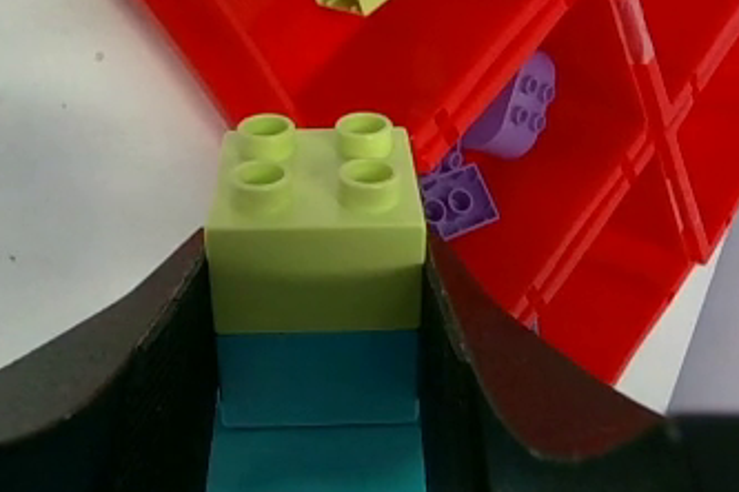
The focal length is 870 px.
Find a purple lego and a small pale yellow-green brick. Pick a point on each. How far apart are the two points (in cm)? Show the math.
Purple lego: at (509, 125), depth ≈ 43.5 cm
Small pale yellow-green brick: at (318, 233), depth ≈ 12.9 cm
Gap across the image ≈ 8.5 cm
Depth gap = 43.5 - 12.9 = 30.6 cm
Total distance = sqrt(gap across the image^2 + depth gap^2) = sqrt(8.5^2 + 30.6^2) = 31.8 cm
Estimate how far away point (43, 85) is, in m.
0.315
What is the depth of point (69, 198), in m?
0.332
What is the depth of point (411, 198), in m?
0.137
